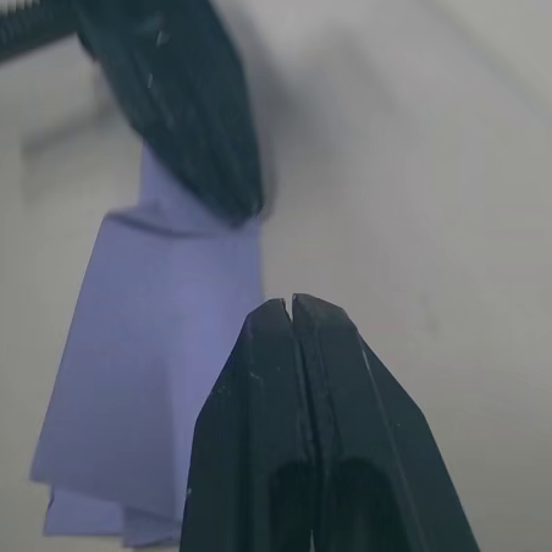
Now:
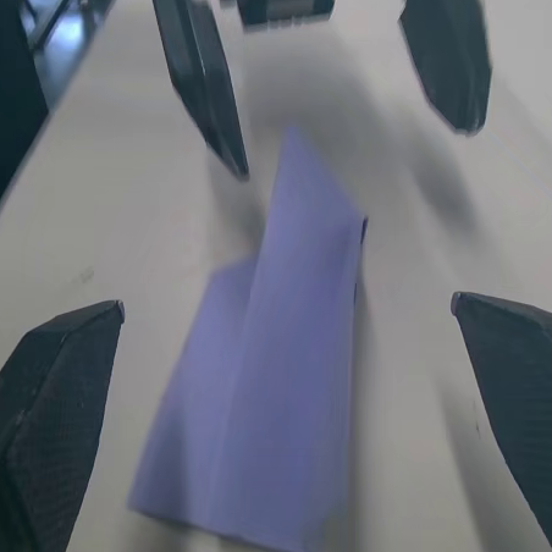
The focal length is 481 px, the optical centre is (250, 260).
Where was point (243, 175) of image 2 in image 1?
moved
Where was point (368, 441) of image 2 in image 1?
hidden
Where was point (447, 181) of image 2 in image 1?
[343, 55]
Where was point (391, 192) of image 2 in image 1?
[283, 82]
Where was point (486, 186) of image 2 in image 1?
[387, 49]
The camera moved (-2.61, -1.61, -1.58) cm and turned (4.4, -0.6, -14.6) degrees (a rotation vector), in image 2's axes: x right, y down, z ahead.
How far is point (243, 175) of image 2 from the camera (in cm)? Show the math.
Same point in image 1: it moved, so can't triangulate
Estimated depth ~ 14.0 cm
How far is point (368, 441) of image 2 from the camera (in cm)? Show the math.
Same point in image 1: hidden, so can't triangulate
Estimated depth ~ 12.0 cm
